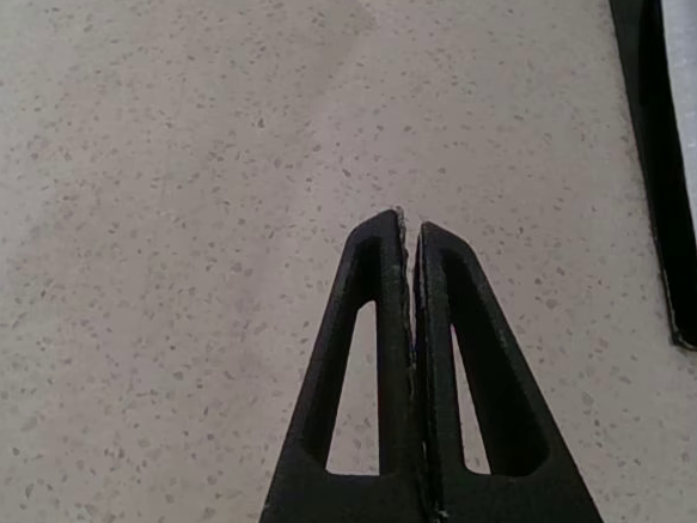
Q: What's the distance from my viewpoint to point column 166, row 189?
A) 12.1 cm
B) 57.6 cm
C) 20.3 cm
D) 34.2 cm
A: D) 34.2 cm
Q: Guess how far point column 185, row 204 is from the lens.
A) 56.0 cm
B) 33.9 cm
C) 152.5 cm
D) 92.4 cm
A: B) 33.9 cm
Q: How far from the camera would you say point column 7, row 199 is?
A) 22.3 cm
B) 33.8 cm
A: B) 33.8 cm
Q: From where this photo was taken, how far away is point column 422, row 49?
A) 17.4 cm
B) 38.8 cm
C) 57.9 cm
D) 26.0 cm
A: B) 38.8 cm
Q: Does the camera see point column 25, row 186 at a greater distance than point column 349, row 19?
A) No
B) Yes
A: A) No
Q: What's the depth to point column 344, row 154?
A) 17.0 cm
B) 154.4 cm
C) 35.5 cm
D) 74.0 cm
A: C) 35.5 cm
